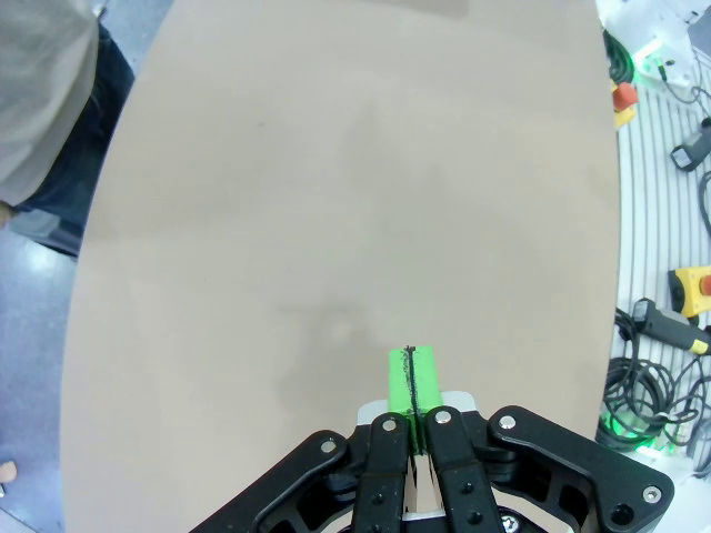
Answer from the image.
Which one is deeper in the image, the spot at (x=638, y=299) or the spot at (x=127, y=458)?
The spot at (x=638, y=299).
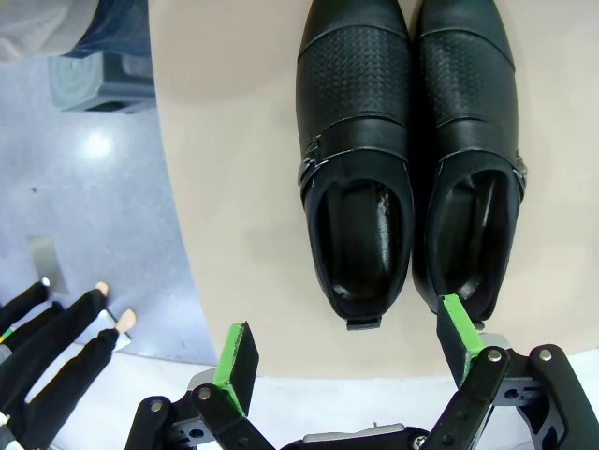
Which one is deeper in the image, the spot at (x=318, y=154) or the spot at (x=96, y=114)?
The spot at (x=96, y=114).
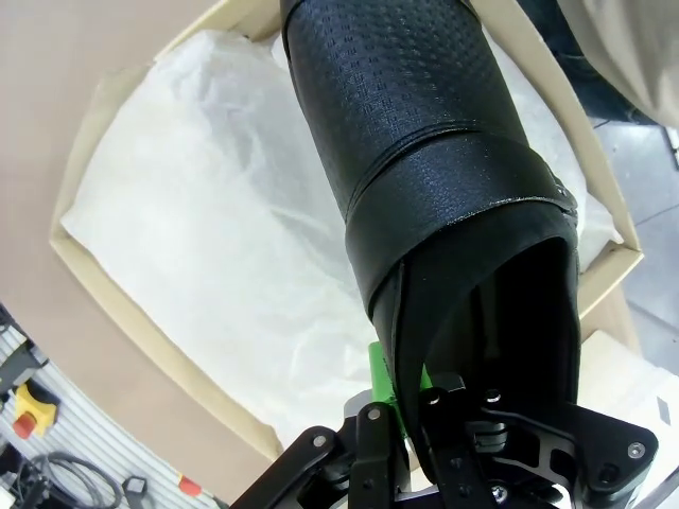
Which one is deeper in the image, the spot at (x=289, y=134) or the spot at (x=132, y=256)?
The spot at (x=132, y=256).
